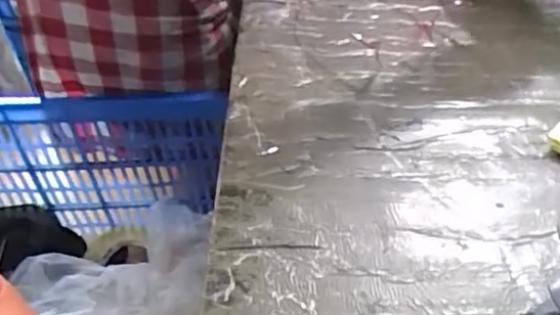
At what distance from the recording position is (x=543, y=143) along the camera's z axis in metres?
0.516

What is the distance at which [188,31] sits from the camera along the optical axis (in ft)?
2.587

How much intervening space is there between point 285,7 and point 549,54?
28.6cm

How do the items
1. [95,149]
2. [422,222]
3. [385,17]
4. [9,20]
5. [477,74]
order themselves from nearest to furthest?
1. [422,222]
2. [477,74]
3. [385,17]
4. [95,149]
5. [9,20]

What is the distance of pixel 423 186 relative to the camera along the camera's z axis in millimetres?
489

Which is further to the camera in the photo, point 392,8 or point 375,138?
point 392,8

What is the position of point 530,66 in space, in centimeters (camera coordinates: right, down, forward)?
(25.5, -9.3, 59.6)

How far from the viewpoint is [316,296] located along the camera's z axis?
42.1cm

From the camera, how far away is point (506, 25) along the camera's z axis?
648mm

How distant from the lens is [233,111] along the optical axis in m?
0.556

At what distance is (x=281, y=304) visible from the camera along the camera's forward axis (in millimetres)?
418

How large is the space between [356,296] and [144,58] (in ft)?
1.597

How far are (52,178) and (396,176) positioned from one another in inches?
24.59

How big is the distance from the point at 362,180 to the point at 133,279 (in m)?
0.520

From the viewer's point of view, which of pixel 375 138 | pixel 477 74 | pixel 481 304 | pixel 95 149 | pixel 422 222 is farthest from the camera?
pixel 95 149

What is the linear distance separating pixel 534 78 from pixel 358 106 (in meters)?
0.185

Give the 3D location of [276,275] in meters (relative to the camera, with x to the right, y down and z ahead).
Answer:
(-0.002, 0.084, 0.434)

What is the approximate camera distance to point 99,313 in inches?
34.96

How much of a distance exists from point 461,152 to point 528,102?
101 millimetres

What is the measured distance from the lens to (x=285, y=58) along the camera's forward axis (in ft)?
2.003

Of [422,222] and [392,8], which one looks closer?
[422,222]

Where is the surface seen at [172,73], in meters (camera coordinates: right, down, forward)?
(-0.135, -0.108, 0.819)

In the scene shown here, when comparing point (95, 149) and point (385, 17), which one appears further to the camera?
point (95, 149)
